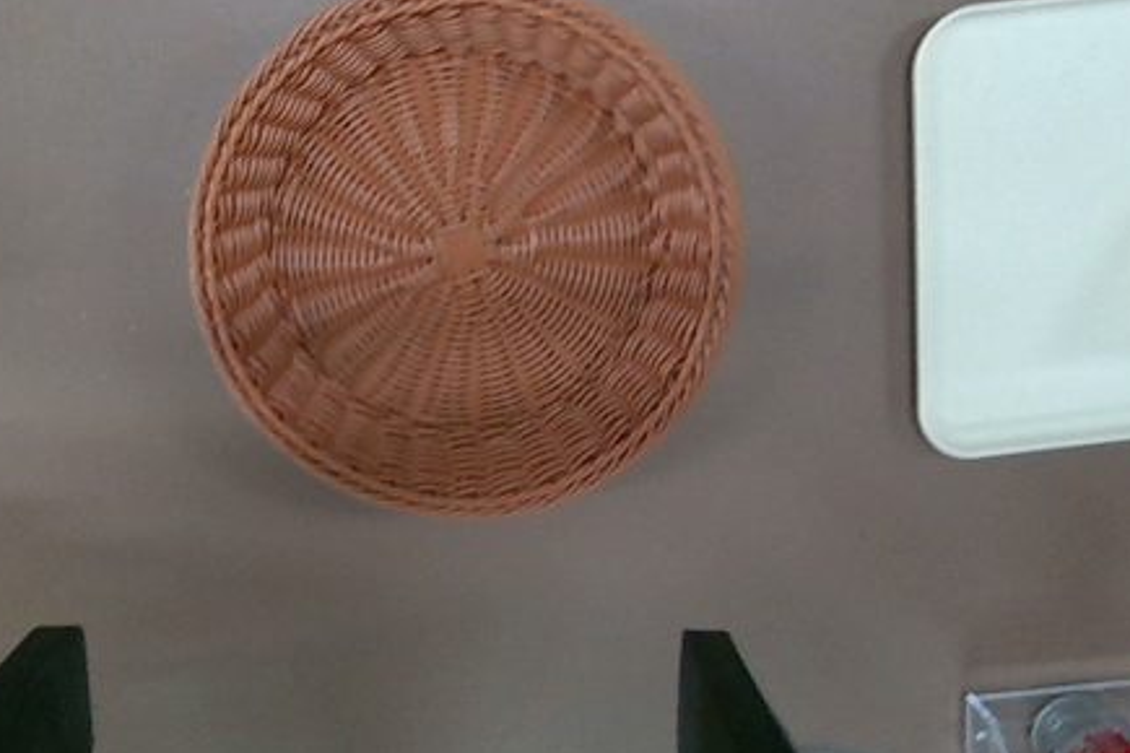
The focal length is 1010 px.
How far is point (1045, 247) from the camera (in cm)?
58.9
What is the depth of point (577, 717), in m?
0.660
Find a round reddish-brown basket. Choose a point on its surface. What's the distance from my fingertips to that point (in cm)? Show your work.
Where the fingertips would meet: at (392, 645), depth ≈ 16.3 cm
Round reddish-brown basket: at (468, 224), depth ≈ 57.7 cm
Ahead = object depth - fingertip depth = 57.7 - 16.3 = 41.4 cm
Right of the fingertips ≈ 1.3 cm
Down from the fingertips ≈ -10.8 cm
Distance = sqrt(ahead^2 + right^2 + down^2) = sqrt(41.4^2 + 1.3^2 + (-10.8)^2) = 42.8 cm
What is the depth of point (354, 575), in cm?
63.6
